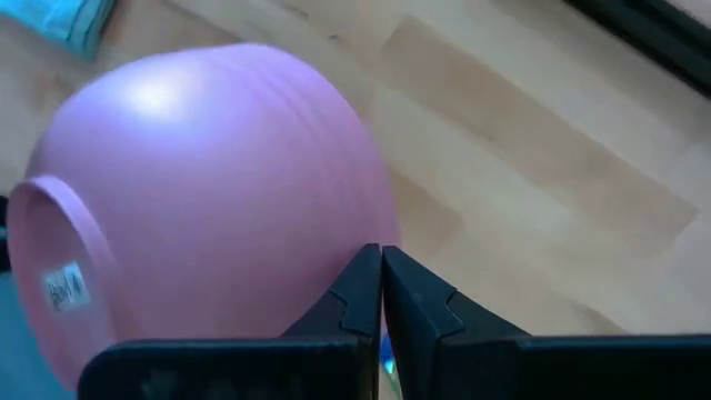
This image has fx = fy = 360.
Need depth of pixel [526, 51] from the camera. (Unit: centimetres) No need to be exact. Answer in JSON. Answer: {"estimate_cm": 22}
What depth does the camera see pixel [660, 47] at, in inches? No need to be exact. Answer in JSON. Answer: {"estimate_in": 8}
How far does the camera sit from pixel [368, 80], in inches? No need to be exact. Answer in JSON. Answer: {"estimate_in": 9}
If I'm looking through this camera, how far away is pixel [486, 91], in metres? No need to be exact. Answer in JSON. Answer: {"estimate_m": 0.23}
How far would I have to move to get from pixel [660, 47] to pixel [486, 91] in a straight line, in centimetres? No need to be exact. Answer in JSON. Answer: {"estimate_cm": 10}
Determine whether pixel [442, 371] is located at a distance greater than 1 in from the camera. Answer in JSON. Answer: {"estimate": true}
